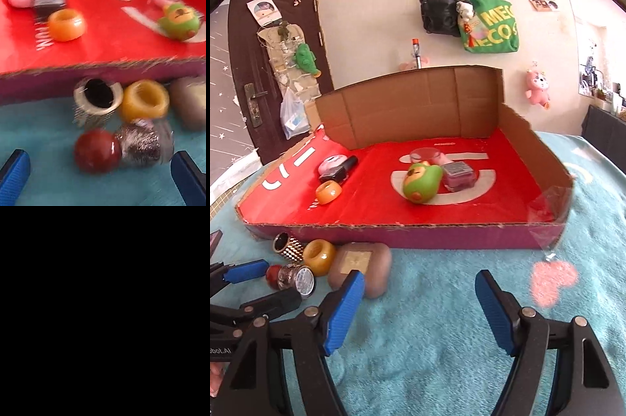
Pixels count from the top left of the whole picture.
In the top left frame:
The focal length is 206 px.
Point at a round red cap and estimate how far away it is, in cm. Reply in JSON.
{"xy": [97, 152], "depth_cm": 10.3}
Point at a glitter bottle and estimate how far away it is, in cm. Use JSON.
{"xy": [144, 145], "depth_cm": 10.8}
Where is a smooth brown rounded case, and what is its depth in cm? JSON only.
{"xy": [198, 102], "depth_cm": 14.3}
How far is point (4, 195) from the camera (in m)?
0.077
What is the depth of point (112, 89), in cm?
12.2
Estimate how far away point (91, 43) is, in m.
0.187
